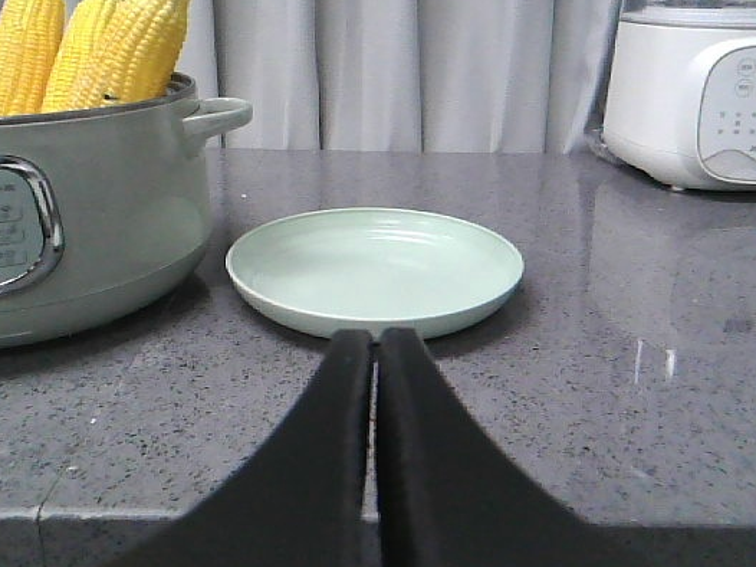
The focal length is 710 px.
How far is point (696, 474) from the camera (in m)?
0.314
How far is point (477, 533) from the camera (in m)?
0.064
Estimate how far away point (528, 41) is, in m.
0.842
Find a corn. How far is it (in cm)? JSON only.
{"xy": [19, 38], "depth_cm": 49.8}
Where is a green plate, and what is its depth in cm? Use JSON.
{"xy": [375, 266], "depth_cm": 50.4}
